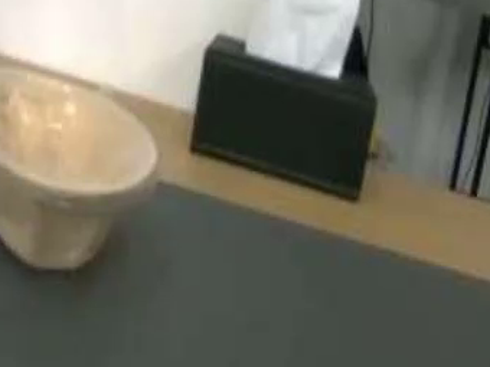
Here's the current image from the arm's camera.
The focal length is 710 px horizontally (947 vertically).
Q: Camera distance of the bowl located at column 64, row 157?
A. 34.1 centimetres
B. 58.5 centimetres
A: B
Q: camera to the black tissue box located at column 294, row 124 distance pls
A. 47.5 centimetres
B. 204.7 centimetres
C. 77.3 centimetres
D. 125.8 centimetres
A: C
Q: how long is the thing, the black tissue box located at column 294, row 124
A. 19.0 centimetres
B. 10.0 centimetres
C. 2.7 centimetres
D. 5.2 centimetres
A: A
